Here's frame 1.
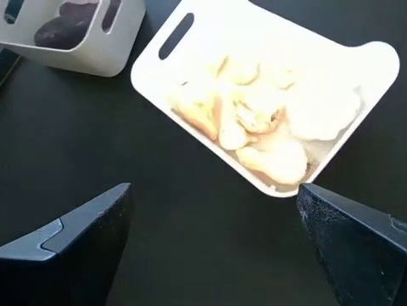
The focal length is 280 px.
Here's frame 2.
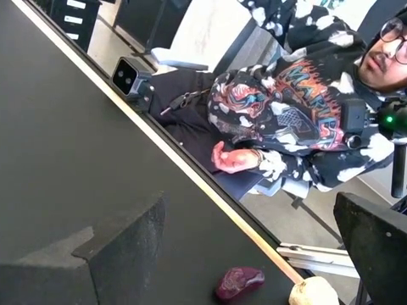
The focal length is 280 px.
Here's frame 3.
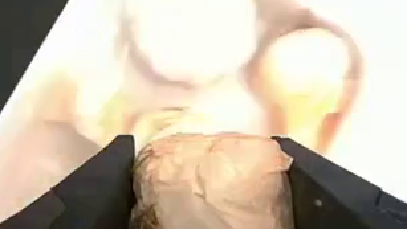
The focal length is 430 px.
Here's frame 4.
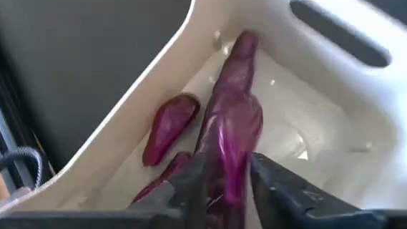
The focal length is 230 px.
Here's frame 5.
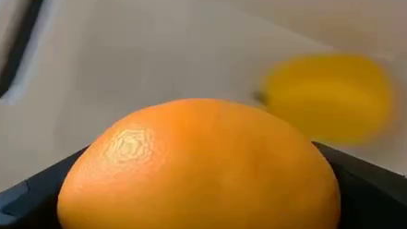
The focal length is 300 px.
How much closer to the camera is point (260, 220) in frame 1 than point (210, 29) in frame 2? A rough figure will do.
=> 162 centimeters
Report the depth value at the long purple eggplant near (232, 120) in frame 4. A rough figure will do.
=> 14 centimeters
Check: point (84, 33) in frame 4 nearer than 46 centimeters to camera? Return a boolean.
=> true
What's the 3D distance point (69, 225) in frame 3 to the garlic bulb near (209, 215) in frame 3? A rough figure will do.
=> 3 centimeters
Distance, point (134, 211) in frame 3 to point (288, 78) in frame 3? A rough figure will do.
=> 13 centimeters
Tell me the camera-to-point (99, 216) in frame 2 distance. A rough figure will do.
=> 25 centimeters
